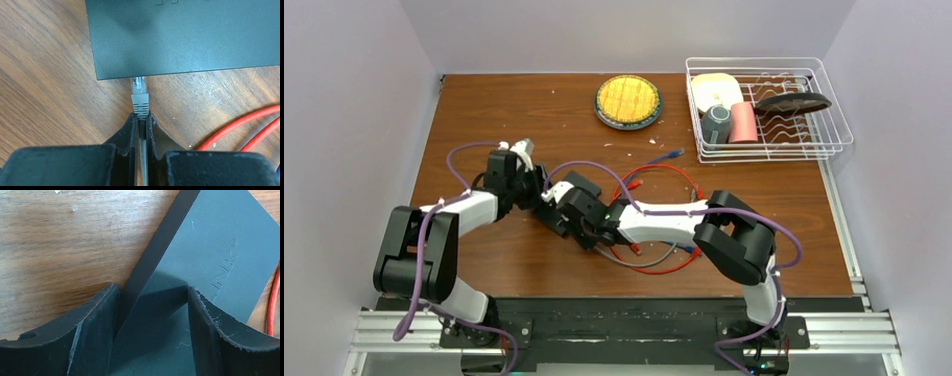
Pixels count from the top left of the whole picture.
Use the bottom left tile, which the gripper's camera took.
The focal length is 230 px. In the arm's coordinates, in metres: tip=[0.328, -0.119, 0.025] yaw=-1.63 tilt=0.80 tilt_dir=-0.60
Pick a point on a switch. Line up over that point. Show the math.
Switch: pixel (209, 245)
Spot straight below the gripper: (152, 290)
Error right in the picture: about 0.036 m
Error up in the picture: about 0.028 m
Picture right, in the arm's axes = (cos(yaw), sin(yaw)) = (cos(-1.63), sin(-1.63)) = (-0.059, -0.998)
Picture up, in the arm's axes = (-sin(yaw), cos(yaw)) = (0.998, -0.059)
Move = error right * picture right + error up * picture up = 0.036 * (-0.059, -0.998) + 0.028 * (0.998, -0.059) = (0.026, -0.038) m
Target = tip + move = (0.328, -0.119) + (0.026, -0.038) = (0.354, -0.157) m
Length of the move = sqrt(0.026^2 + (-0.038)^2) = 0.046 m
Lined up to begin with (within 0.02 m)? 0.046 >= 0.02, so no
